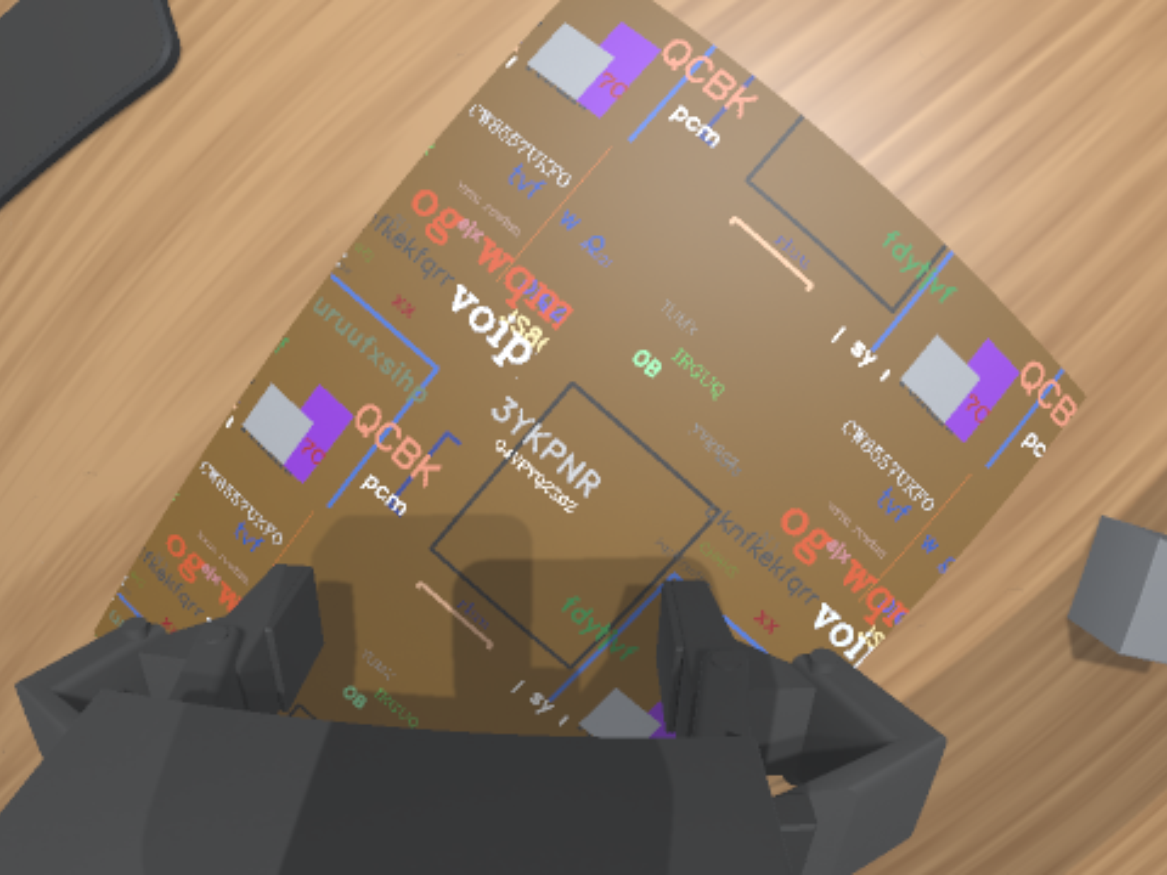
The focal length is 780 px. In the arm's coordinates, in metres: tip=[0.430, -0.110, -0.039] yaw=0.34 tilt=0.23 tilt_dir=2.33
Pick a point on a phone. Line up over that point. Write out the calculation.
Phone: pixel (15, 113)
Where the gripper would land: (512, 572)
Error right in the image: about -0.175 m
Error up in the image: about 0.131 m
Image right, in the arm's axes = (cos(yaw), sin(yaw)) = (cos(0.34), sin(0.34)) = (0.943, 0.333)
Image up, in the arm's axes = (-sin(yaw), cos(yaw)) = (-0.333, 0.943)
Move = error right * image right + error up * image up = -0.175 * (0.943, 0.333) + 0.131 * (-0.333, 0.943) = (-0.209, 0.065) m
New position = tip + move = (0.430, -0.110) + (-0.209, 0.065) = (0.221, -0.045) m
Distance to move = sqrt((-0.209)^2 + 0.065^2) = 0.219 m
Lined up already (within 0.02 m)? 0.219 >= 0.02, so no
